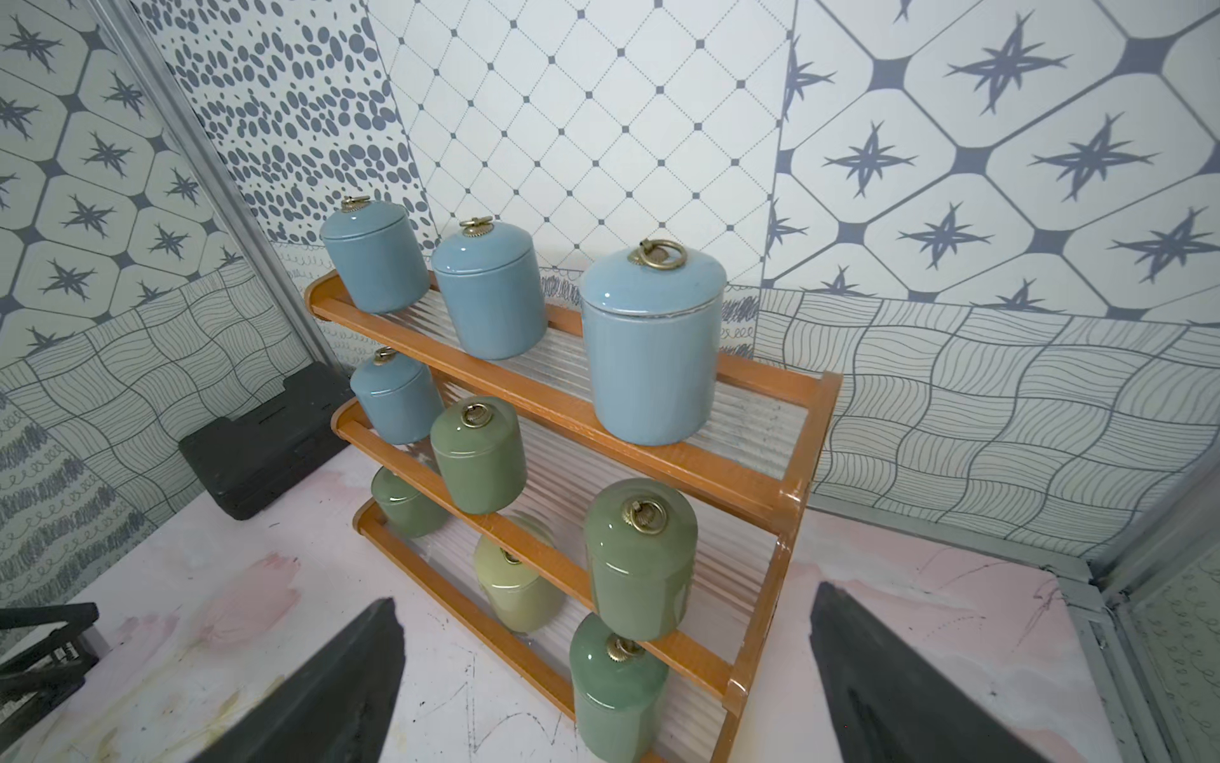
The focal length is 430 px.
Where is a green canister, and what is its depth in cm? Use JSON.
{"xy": [620, 676], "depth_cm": 32.2}
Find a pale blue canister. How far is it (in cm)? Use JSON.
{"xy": [485, 263], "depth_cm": 29.2}
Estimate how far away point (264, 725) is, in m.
0.064
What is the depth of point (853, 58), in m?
0.310
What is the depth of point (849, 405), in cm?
47.3
